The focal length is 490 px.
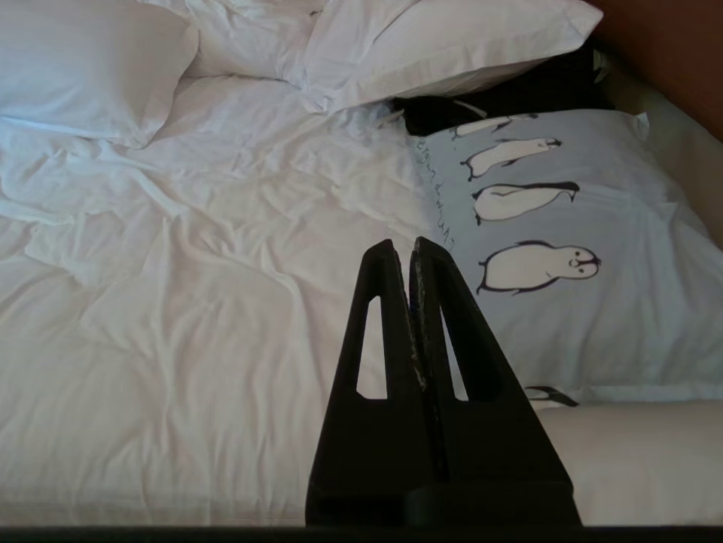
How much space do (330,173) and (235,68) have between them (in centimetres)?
50.8

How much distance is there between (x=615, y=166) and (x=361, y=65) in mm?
555

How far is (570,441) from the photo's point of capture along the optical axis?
48.5 cm

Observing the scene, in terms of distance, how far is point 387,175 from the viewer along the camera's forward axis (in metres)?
0.86

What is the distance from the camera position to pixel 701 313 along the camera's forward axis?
0.42m

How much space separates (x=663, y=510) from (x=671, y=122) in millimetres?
686

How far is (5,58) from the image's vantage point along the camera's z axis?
975 millimetres

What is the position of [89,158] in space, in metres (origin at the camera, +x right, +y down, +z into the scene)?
(-0.499, -0.207, 0.896)

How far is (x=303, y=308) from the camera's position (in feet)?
2.00

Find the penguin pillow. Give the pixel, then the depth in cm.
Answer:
(612, 272), 45.7 cm

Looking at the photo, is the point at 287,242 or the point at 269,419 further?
the point at 287,242

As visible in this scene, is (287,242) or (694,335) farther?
(287,242)

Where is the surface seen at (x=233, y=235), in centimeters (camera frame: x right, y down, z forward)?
(-19.1, -5.3, 72.4)

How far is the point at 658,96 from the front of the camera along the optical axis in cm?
87.3

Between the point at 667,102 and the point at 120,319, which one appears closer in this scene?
the point at 120,319

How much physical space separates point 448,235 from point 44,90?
87.5 cm

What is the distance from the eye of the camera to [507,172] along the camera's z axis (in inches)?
23.47

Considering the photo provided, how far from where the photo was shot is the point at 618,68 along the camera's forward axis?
3.259ft
